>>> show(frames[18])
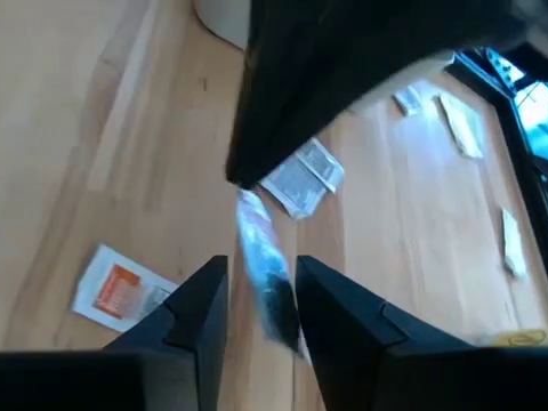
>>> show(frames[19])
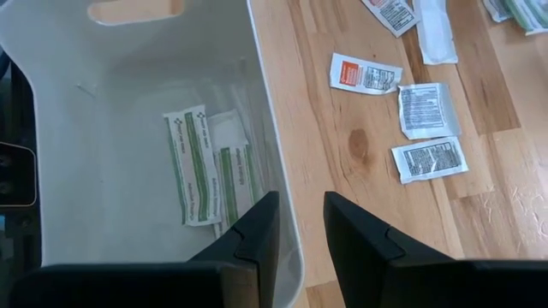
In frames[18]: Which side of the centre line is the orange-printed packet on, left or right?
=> left
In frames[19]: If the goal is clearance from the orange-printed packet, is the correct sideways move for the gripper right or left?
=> left
